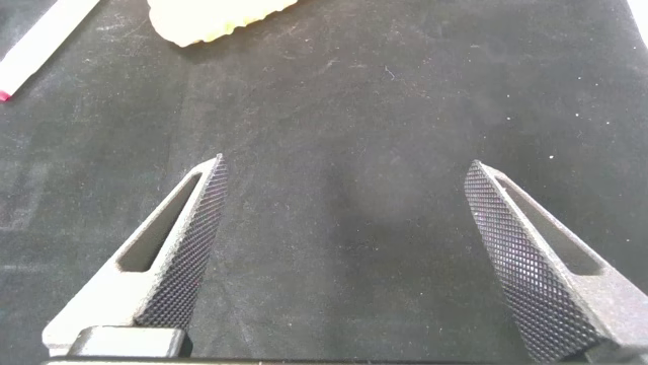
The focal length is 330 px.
From where the picture was taken, the point at (195, 337) is about 18.4 cm away.
From where the picture was taken, the bread roll at pixel (219, 18) is about 25.5 cm away.
From where the picture was taken, the point at (460, 336) is about 18.1 cm away.
From where the picture was taken, the point at (513, 257) is about 9.6 cm away.
From where the picture was taken, the point at (430, 267) is about 19.5 cm away.
From where the picture was taken, the point at (81, 315) is about 7.0 cm away.
A straight line from the bread roll at pixel (219, 18) to the point at (81, 315) would be 24.5 cm long.
The depth of the point at (63, 74) is 25.0 cm.
